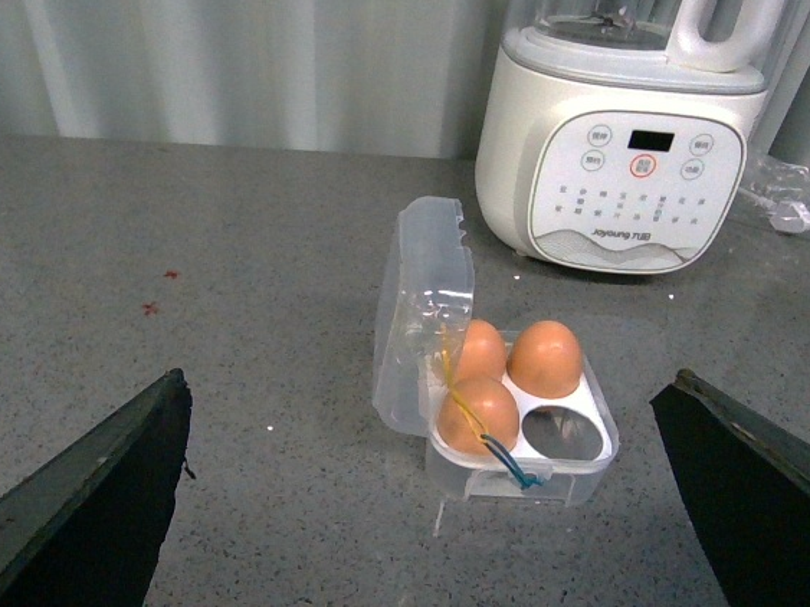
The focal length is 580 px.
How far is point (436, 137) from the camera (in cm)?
69.4
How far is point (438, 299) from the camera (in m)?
0.239
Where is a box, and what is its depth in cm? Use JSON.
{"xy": [566, 449], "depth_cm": 30.1}
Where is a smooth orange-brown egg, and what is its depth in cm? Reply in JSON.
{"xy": [482, 358], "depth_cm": 32.0}
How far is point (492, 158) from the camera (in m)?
0.492
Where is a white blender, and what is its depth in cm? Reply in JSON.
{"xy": [620, 118], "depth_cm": 40.7}
